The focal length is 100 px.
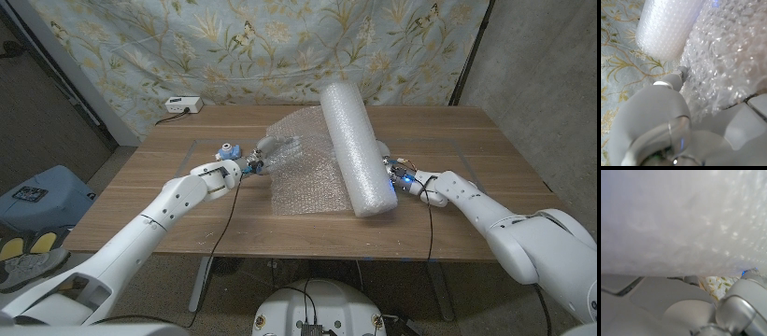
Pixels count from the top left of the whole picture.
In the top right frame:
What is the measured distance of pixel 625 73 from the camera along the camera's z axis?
21.26 inches

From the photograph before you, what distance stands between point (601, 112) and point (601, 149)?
0.402 feet

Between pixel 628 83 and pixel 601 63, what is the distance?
0.148 m

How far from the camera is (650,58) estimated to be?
632 millimetres

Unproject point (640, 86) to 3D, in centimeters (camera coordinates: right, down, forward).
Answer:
(-19.7, 1.8, 52.8)

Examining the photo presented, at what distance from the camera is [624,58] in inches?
22.80

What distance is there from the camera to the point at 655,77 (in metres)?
0.581

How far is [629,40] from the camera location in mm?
651

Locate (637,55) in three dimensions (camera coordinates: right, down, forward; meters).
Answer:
(-0.247, -0.139, 0.617)

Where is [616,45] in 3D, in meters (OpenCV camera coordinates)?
(-0.342, -0.181, 0.608)

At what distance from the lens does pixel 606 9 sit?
0.726m

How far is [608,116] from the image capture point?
0.450 metres

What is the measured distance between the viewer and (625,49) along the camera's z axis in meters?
0.612

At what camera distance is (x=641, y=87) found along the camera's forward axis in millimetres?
528

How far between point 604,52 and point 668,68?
296 mm
